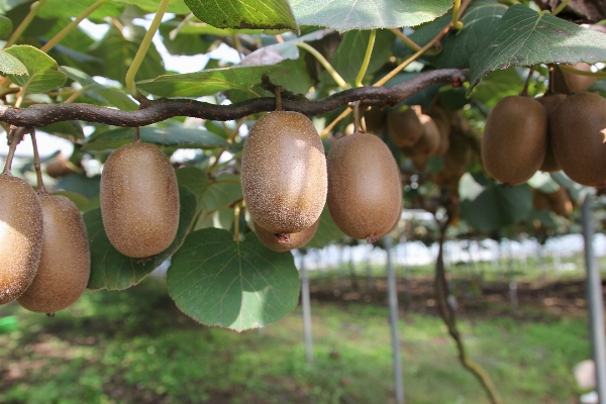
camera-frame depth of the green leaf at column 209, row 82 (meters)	0.34
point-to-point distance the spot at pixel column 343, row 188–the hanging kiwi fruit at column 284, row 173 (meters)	0.05
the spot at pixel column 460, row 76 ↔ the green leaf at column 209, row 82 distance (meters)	0.19
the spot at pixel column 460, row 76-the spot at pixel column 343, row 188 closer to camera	spot at pixel column 343, row 188
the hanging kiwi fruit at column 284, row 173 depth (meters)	0.31
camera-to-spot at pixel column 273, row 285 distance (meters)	0.40
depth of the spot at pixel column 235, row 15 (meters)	0.31
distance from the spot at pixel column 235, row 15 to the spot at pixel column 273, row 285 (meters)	0.19
